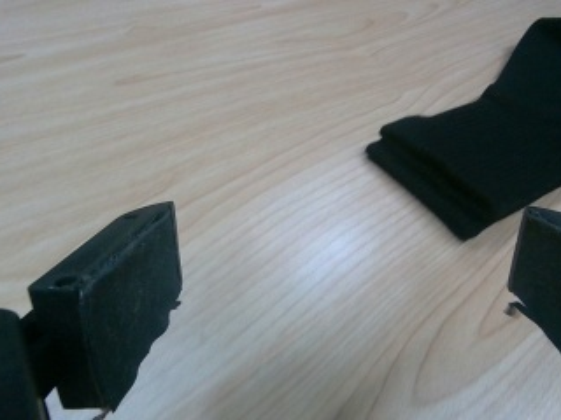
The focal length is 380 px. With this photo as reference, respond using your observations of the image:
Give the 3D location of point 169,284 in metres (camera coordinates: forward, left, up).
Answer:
(0.092, 0.026, -0.018)

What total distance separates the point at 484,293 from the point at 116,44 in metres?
0.265

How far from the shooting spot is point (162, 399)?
0.120 m

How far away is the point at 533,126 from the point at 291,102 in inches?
5.75

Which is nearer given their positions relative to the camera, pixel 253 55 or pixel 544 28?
pixel 253 55

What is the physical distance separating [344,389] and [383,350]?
20 millimetres

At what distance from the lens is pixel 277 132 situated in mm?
211

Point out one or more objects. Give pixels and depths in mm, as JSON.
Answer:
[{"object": "sock", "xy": [519, 132], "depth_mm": 209}]

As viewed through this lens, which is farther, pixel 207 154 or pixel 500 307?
pixel 207 154

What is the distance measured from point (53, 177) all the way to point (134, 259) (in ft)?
0.415

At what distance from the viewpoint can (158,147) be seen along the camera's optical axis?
0.196 metres

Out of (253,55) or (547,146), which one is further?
(253,55)

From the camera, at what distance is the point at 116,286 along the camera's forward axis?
0.233ft

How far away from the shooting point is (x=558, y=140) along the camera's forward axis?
203mm

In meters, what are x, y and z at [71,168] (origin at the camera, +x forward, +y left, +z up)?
(0.182, 0.096, 0.019)

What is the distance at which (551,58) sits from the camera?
277mm

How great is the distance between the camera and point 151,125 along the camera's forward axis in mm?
207

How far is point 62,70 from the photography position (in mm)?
234
